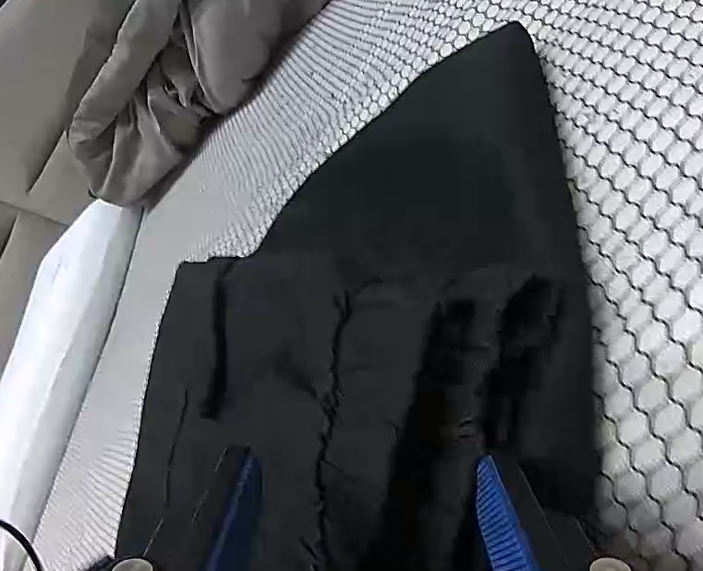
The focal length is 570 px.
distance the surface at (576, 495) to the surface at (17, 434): 0.879 metres.
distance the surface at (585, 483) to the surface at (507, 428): 0.024 metres.
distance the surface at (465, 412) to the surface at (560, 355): 0.028 metres.
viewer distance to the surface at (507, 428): 0.131 metres.
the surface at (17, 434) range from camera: 0.755 metres.
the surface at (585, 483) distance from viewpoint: 0.114 metres.
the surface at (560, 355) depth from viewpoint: 0.132 metres.
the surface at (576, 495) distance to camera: 0.113 metres.
